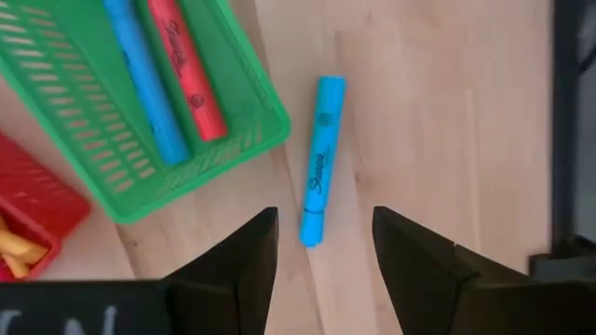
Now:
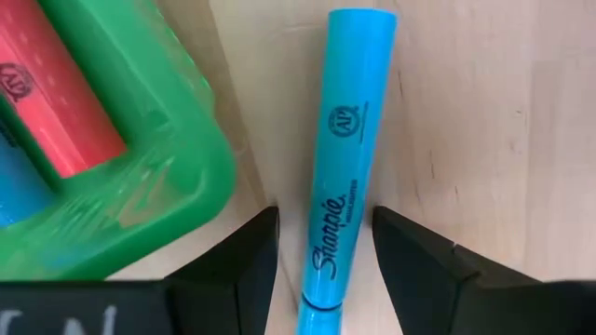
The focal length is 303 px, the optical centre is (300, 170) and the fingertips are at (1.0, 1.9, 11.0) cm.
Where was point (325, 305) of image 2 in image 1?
[315, 210]
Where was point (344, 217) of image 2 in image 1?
[324, 162]
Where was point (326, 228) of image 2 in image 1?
[316, 168]
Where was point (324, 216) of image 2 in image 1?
[315, 162]
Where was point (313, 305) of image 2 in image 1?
[309, 211]
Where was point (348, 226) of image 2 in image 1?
[326, 167]
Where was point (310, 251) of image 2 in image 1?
[308, 181]
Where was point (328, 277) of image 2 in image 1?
[317, 193]
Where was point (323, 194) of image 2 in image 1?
[315, 151]
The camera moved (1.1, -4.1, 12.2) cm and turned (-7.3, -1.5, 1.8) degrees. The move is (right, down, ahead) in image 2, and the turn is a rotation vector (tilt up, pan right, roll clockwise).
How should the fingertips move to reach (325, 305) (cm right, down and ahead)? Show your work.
In image 1: (315, 210)
Lens distortion: small
Without the rotation = (315, 210) rotated by (7.3, 1.5, -1.8) degrees = (323, 171)
Parallax in y = 171 - 305 = -134 px
Pixels from centre = 171 - 170 = 1 px
Depth = (focal length * move down - pixels from centre * move ahead) / parallax = (303 * (-4.1) - 1 * 12.2) / (-134) = (-1242.3 - 12.2) / (-134) = -1254.5 / (-134) = 9.4 cm
Right of the camera = (x - centre x) * depth / focal length = (325 - 300) * 9.4 / 303 = 0.8 cm
Down from the camera = (y - centre y) * depth / focal length = (305 - 170) * 9.4 / 303 = 4.2 cm
Offset = (right, down, depth) - fingertips = (0.8, 4.2, 9.4) - (1.0, 1.9, 11.0) = (-0.2, 2.3, -1.6) cm
If I closed now, would that point be between the fingertips? maybe
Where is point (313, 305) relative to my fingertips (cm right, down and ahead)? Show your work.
In image 1: (309, 211)
Lens distortion: small
Without the rotation = (309, 211) rotated by (7.3, 1.5, -1.8) degrees = (318, 172)
Parallax in y = 172 - 305 = -133 px
Pixels from centre = 172 - 170 = 2 px
Depth = (focal length * move down - pixels from centre * move ahead) / parallax = (303 * (-4.1) - 2 * 12.2) / (-133) = (-1242.3 - 24.4) / (-133) = -1266.7 / (-133) = 9.5 cm
Right of the camera = (x - centre x) * depth / focal length = (313 - 300) * 9.5 / 303 = 0.4 cm
Down from the camera = (y - centre y) * depth / focal length = (305 - 170) * 9.5 / 303 = 4.2 cm
Offset = (right, down, depth) - fingertips = (0.4, 4.2, 9.5) - (1.0, 1.9, 11.0) = (-0.6, 2.3, -1.5) cm
If I closed now, would that point be between the fingertips? maybe
